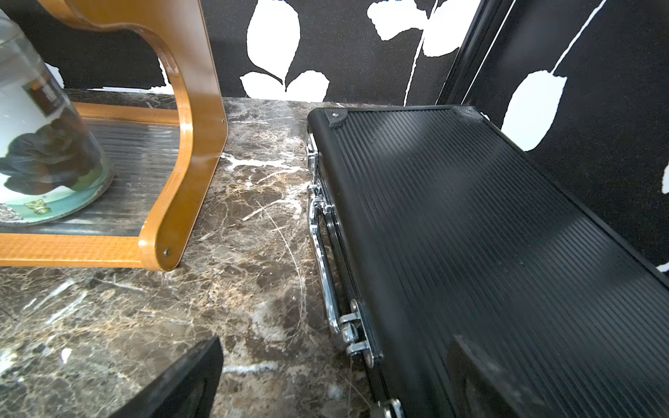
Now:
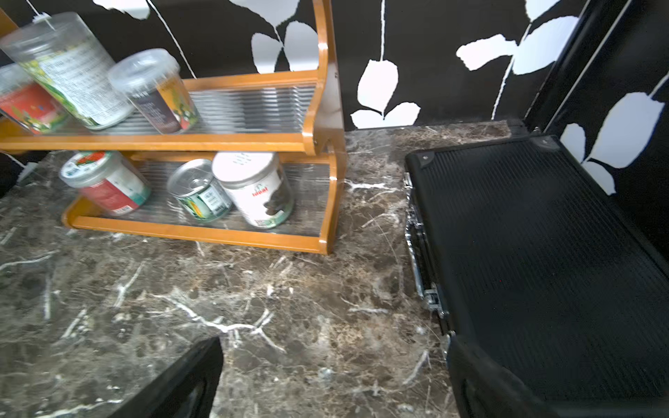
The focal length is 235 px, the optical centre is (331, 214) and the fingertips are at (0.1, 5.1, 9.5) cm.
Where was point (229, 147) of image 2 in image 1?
out of view
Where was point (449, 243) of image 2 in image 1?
[373, 228]
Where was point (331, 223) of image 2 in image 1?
[172, 208]
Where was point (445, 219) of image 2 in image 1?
[367, 192]
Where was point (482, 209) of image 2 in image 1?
[413, 180]
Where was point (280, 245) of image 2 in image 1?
[55, 258]
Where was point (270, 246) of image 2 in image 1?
[33, 262]
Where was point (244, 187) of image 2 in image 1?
out of view
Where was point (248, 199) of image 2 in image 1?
out of view
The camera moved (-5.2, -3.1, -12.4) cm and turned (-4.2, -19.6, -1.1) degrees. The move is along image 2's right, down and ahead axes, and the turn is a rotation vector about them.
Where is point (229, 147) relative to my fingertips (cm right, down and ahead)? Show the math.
Match in image 1: out of view, so can't triangulate
Depth ≈ 25.9 cm
Right of the camera ≈ -11.3 cm
Down from the camera ≈ -7.0 cm
From the fingertips = (right, down, depth) - fingertips = (-11.3, -7.0, 25.9) - (0.1, 5.1, 9.5) = (-11.4, -12.1, 16.4) cm
If I closed now, would that point be between the fingertips? no
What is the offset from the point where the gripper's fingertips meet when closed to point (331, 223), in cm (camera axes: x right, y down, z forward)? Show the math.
Match in image 1: (172, 208)
Lens distortion: small
Without the rotation = (172, 208) rotated by (4.2, 19.6, 1.1) degrees = (270, 191)
Disparity in x = 270 - 331 = -61 px
Pixels from centre = 270 - 331 = -61 px
Depth = (focal length · move right - pixels from centre · move ahead) / disparity = (235 · (-5.2) - (-61) · (-12.4)) / (-61) = (-1222 - 756.4) / (-61) = -1978.4 / (-61) = 32.4 cm
Right of the camera = (x - centre x) · depth / focal length = (331 - 331) · 32.4 / 235 = 0.0 cm
Down from the camera = (y - centre y) · depth / focal length = (223 - 214) · 32.4 / 235 = 1.2 cm
From the fingertips = (right, down, depth) - fingertips = (0.0, 1.2, 32.4) - (0.1, 5.1, 9.5) = (-0.1, -3.9, 22.9) cm
If I closed now, would that point be between the fingertips? no
